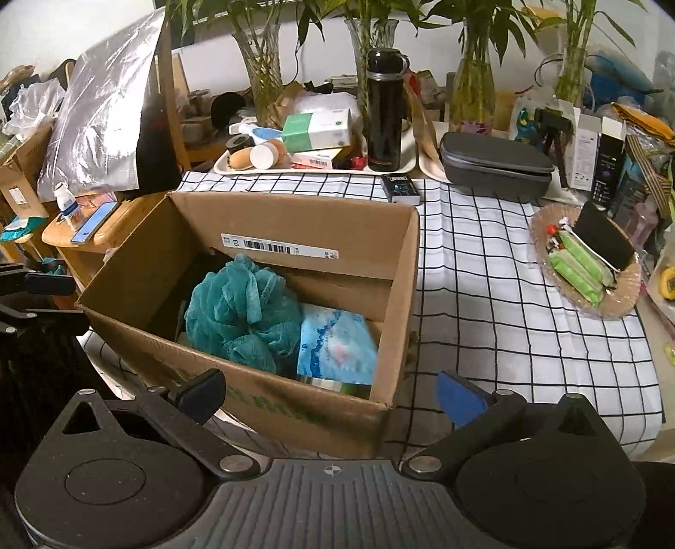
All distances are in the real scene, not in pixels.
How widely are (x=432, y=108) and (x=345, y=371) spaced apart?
0.917 meters

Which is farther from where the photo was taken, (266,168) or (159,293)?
(266,168)

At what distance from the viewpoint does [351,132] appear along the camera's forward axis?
23.41 inches

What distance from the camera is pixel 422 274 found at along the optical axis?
43.0 cm

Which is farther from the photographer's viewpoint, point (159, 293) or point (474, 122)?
point (474, 122)

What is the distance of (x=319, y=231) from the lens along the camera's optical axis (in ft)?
0.966

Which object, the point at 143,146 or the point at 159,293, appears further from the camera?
the point at 143,146

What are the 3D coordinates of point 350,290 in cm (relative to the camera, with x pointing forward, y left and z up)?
(34.1, -1.4, -1.7)

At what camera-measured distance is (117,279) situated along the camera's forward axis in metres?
0.254

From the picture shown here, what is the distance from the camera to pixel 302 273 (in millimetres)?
344

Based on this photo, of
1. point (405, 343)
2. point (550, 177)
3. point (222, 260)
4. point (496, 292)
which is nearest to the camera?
point (405, 343)

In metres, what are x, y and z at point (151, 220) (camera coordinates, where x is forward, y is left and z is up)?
(0.294, 0.193, 0.059)

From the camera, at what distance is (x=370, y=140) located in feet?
1.909

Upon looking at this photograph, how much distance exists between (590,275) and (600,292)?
3.1cm

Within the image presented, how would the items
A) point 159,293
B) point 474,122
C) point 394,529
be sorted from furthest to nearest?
point 474,122, point 159,293, point 394,529

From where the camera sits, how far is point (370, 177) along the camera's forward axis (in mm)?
600

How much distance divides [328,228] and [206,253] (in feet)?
0.527

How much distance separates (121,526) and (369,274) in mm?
292

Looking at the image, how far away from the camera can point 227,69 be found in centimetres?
112.2

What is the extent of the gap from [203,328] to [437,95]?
0.971m

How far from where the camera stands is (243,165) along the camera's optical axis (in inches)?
25.21

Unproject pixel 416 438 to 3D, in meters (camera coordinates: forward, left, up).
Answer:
(0.280, -0.078, -0.159)

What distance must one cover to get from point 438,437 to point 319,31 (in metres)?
1.307
